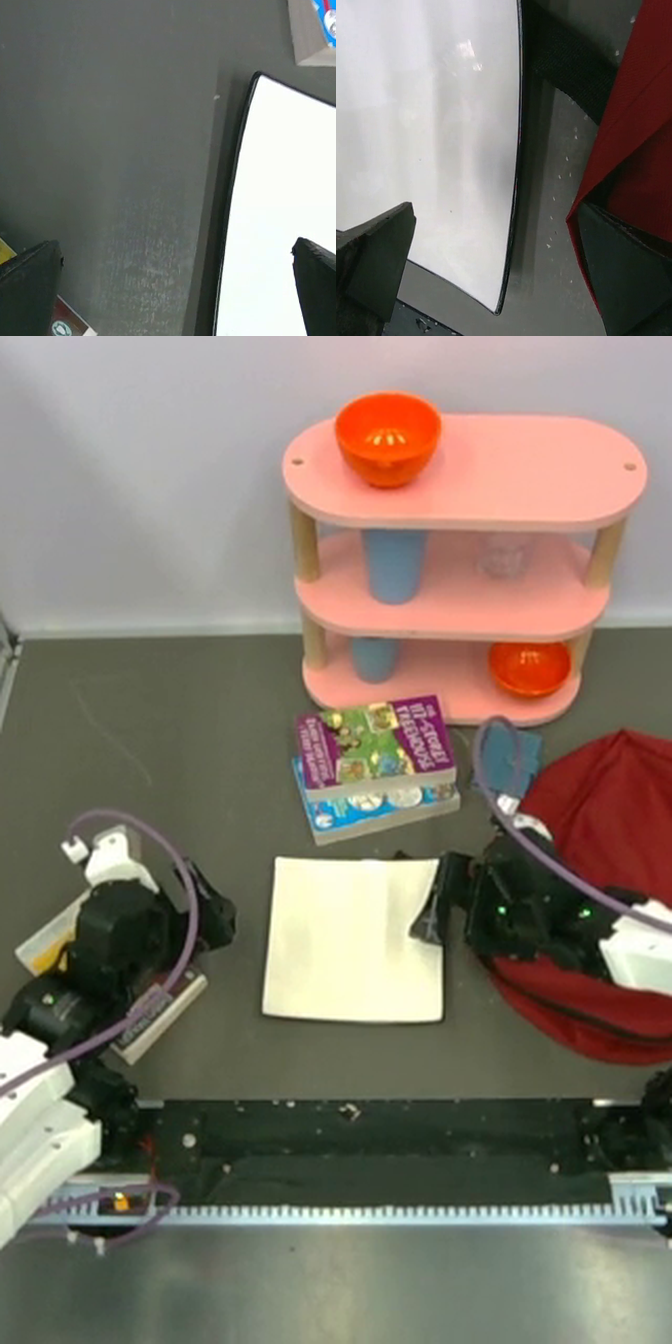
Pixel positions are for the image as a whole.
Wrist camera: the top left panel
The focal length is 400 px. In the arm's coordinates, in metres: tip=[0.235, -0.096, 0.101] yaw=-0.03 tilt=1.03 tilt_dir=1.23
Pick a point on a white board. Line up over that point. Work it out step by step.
White board: pixel (291, 198)
Going straight down, the gripper lands at: (109, 245)
Gap right in the picture ≈ 0.118 m
Gap up in the picture ≈ 0.029 m
Picture right, in the arm's axes = (cos(yaw), sin(yaw)) = (cos(-0.03), sin(-0.03)) = (1.000, -0.030)
Picture up, in the arm's axes = (-sin(yaw), cos(yaw)) = (0.030, 1.000)
Move = gap right · picture right + gap up · picture up = 0.118 · (1.000, -0.030) + 0.029 · (0.030, 1.000) = (0.119, 0.025) m
New position = tip + move = (0.235, -0.096) + (0.119, 0.025) = (0.354, -0.071) m
Distance to move = √(0.119² + 0.025²) = 0.122 m
Already lined up (within 0.02 m)? 0.122 ≥ 0.02, so no
